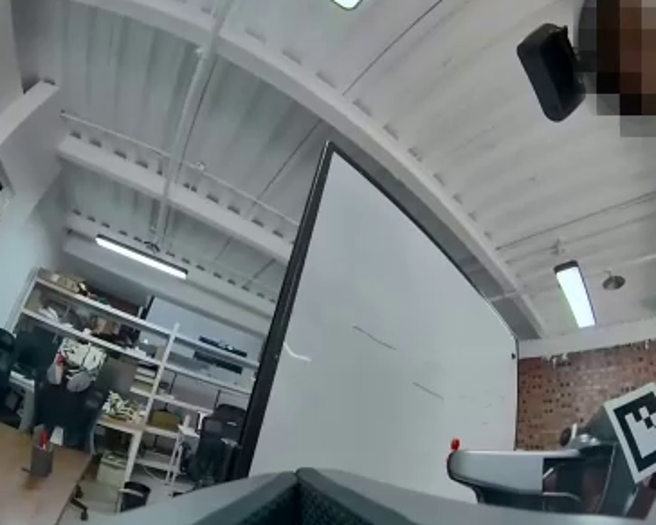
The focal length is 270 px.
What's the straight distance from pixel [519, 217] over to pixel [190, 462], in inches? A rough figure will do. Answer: distance from pixel [519, 217] to pixel [190, 462] is roughly 171 in
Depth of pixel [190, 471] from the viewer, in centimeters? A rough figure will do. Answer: Pixel [190, 471] has a depth from the camera of 211 cm.
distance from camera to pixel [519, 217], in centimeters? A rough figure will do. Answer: The range from the camera to pixel [519, 217] is 244 cm.
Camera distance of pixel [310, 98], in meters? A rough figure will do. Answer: Pixel [310, 98] has a depth from the camera of 1.73 m.
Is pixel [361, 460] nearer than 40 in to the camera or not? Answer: Yes
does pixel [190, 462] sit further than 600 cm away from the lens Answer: No
